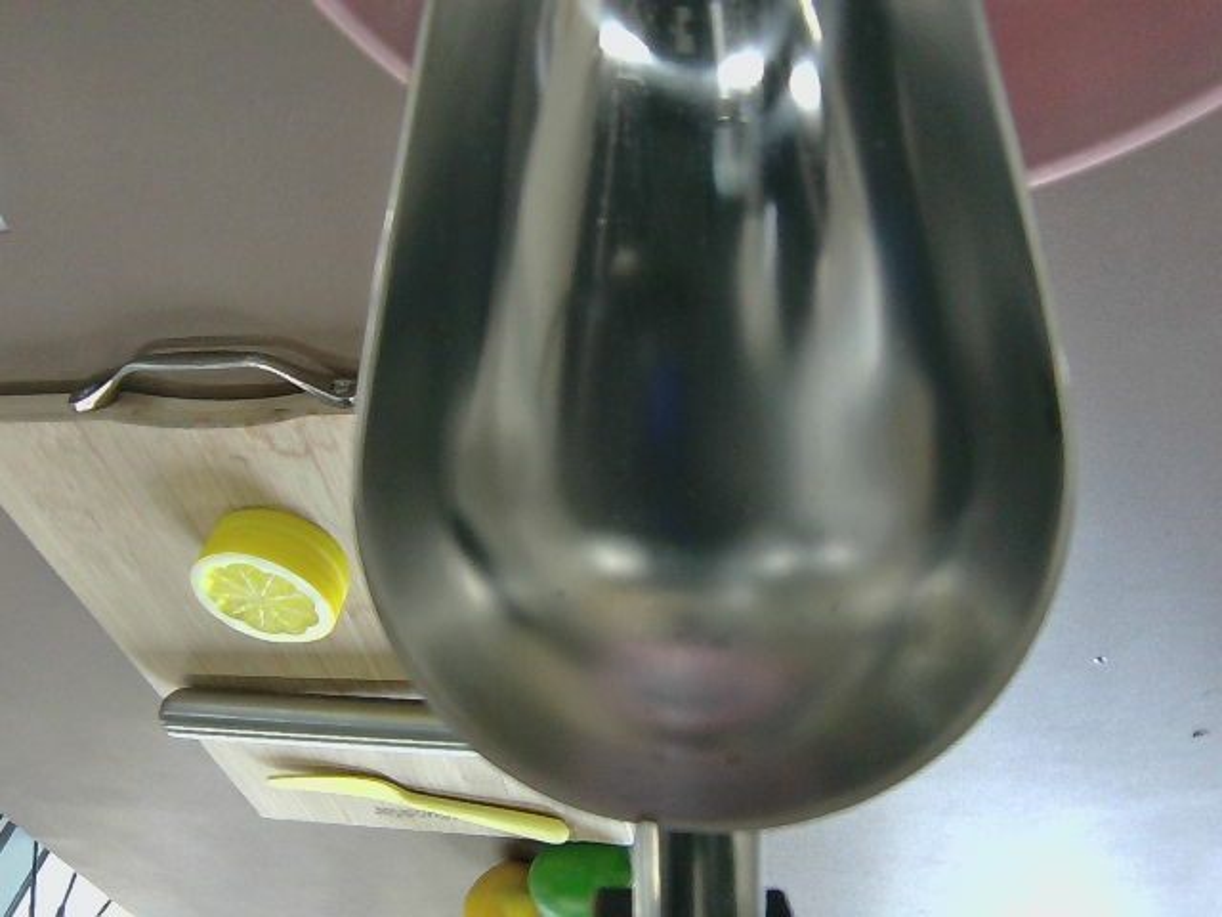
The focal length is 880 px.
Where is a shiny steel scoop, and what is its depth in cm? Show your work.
Position in the image: (711, 505)
Edge pixels: (365, 414), (1060, 414)
Apparent size = 1060 − 365 = 695 px
True size ≈ 9.6 cm
Depth = focal length × true size / apparent size = 880 × 9.6 / 695 = 12.2 cm
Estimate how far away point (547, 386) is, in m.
0.116
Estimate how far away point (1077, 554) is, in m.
0.333
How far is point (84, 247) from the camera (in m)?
0.296
